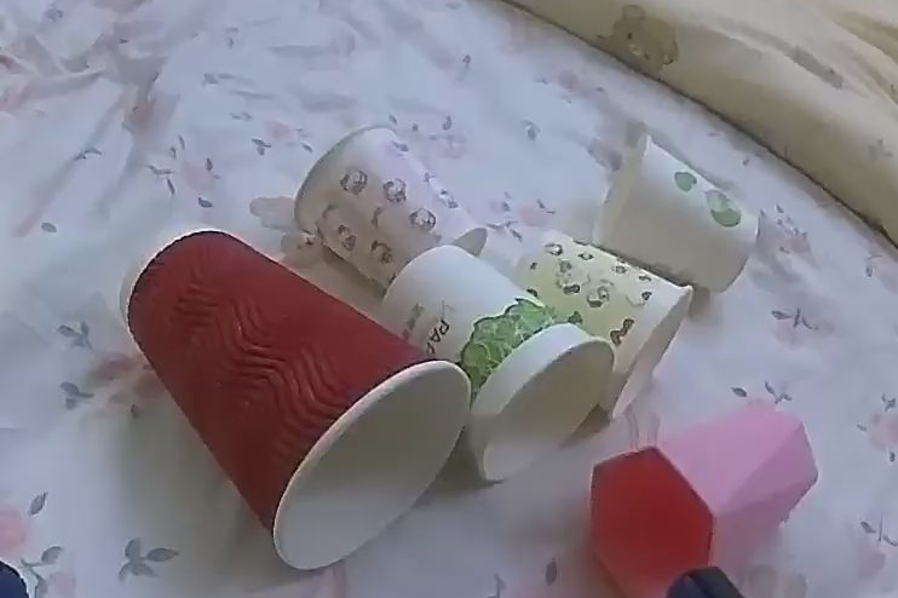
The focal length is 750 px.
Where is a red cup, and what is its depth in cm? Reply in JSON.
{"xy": [328, 423], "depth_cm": 21.5}
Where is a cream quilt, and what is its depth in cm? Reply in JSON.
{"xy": [846, 34], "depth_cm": 55.4}
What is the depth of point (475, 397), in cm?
26.9
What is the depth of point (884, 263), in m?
0.43
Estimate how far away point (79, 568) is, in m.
0.24
